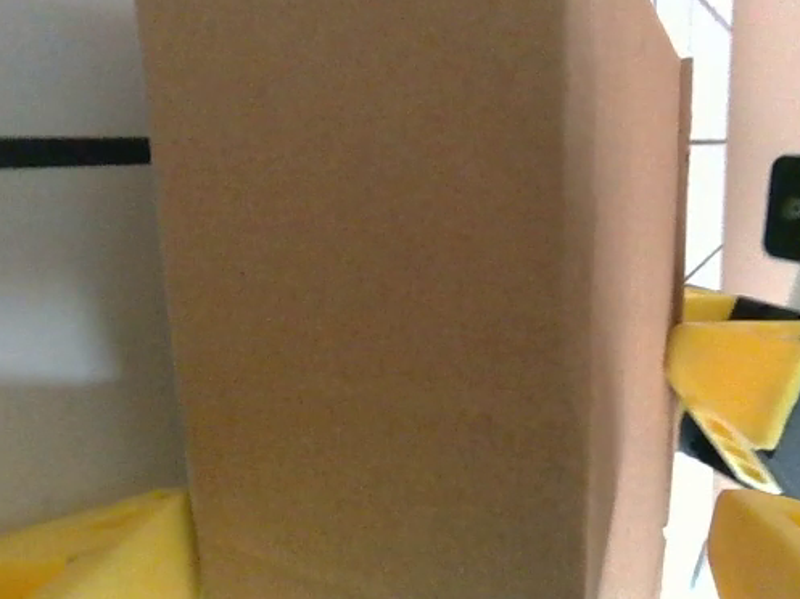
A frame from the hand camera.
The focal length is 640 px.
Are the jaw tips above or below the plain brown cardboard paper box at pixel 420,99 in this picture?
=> below
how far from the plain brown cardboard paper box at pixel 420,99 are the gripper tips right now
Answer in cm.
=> 6.1 cm
